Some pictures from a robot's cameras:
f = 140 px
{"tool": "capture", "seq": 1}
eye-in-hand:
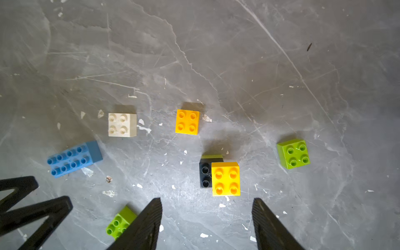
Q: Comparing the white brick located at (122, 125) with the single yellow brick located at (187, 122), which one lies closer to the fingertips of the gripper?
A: single yellow brick
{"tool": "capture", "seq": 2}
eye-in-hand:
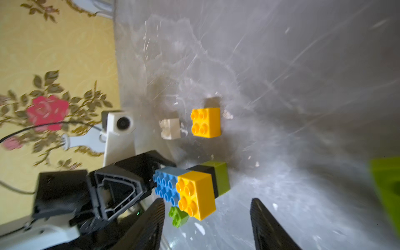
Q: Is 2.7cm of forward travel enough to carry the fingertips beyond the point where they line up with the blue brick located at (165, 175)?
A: Nope
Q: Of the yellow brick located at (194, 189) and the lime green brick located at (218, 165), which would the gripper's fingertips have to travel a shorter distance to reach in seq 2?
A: yellow brick
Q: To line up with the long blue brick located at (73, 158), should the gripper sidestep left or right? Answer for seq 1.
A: left
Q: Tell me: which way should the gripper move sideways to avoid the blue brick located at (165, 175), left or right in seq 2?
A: right
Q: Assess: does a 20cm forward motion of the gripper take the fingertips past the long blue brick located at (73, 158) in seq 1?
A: Yep
